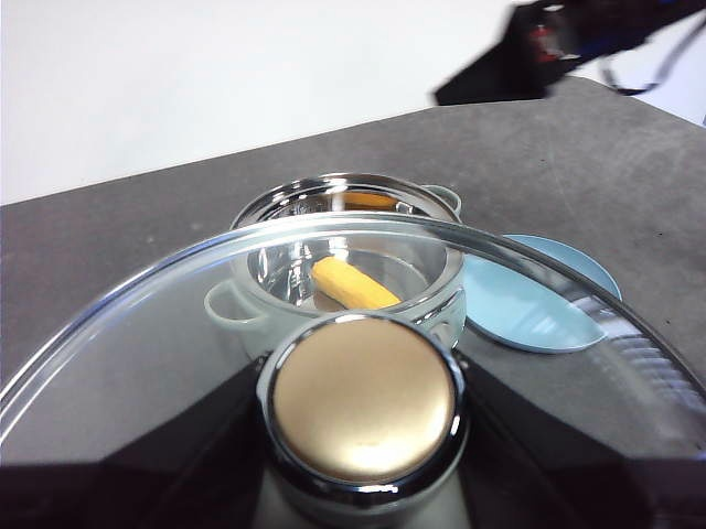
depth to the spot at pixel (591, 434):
0.470 meters.
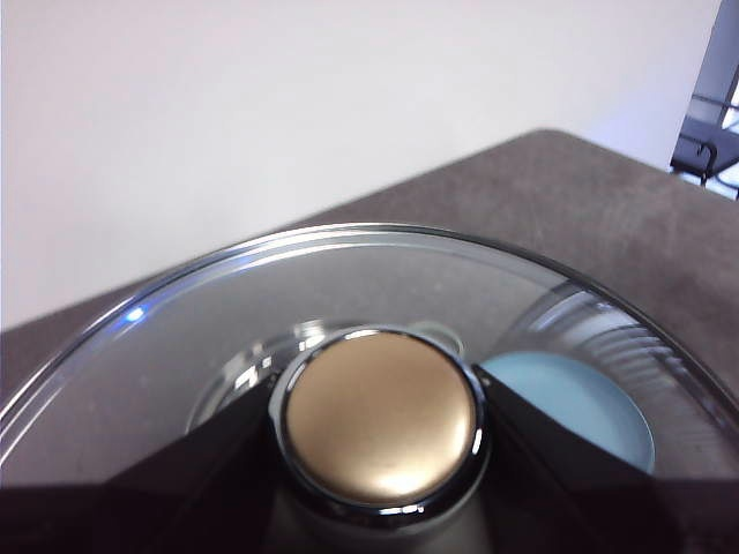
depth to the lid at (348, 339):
0.105 meters.
